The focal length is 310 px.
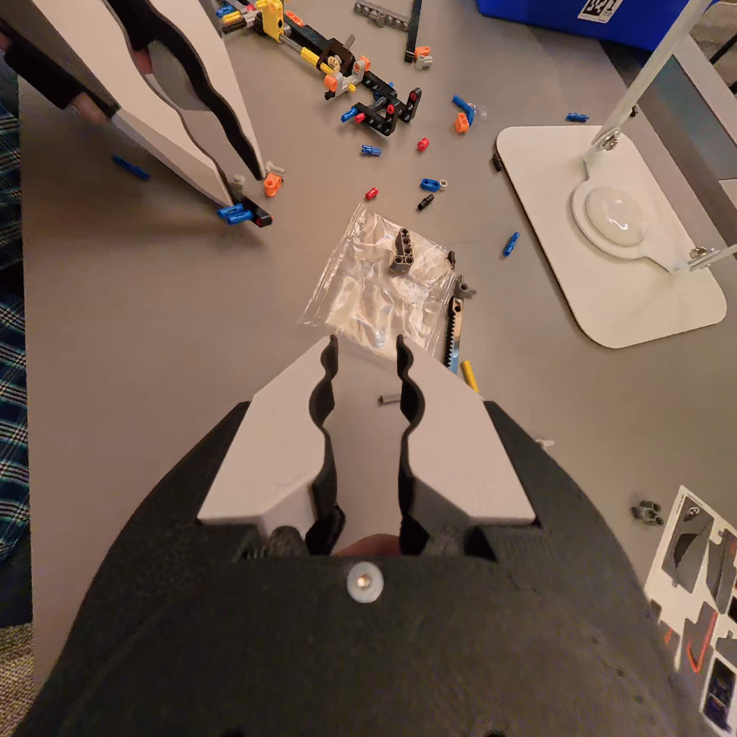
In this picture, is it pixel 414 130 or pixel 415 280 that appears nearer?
pixel 415 280

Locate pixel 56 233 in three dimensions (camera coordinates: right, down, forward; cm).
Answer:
(-18.8, -8.2, 18.6)

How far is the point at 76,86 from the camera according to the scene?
0.142 m

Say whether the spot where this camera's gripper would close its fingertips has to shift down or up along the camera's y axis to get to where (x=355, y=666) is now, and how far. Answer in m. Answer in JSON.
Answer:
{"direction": "down", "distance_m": 0.055}

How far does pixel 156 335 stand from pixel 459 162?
27.6 centimetres

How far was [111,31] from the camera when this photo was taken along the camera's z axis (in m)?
0.135

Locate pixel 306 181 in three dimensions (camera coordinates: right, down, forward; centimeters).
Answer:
(-4.7, -14.1, 23.4)

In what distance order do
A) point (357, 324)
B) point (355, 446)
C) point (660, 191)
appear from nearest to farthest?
point (355, 446)
point (357, 324)
point (660, 191)

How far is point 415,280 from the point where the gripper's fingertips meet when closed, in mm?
95

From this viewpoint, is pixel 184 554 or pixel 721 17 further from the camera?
pixel 721 17

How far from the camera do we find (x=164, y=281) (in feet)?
0.628

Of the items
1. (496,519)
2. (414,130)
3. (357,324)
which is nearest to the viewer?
(496,519)

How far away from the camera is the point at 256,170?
0.663ft

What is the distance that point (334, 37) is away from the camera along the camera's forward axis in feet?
0.939

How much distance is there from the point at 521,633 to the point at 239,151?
0.253m

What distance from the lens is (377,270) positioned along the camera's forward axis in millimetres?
223

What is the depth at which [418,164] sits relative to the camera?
0.857 feet

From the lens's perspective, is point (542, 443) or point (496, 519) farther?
point (542, 443)

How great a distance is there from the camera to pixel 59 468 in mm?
154

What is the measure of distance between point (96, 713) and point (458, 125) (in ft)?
1.221

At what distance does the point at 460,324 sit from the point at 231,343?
15.1 centimetres

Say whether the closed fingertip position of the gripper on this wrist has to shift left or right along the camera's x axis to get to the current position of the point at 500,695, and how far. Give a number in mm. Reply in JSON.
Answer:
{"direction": "right", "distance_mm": 16}

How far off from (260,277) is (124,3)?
0.137 metres

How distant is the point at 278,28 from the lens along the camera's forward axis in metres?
0.256

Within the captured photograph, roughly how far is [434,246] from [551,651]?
0.235 meters

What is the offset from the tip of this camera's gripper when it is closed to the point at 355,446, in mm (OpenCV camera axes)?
(-8, 62, 33)

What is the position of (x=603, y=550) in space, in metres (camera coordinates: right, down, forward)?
(0.044, 0.034, 0.058)
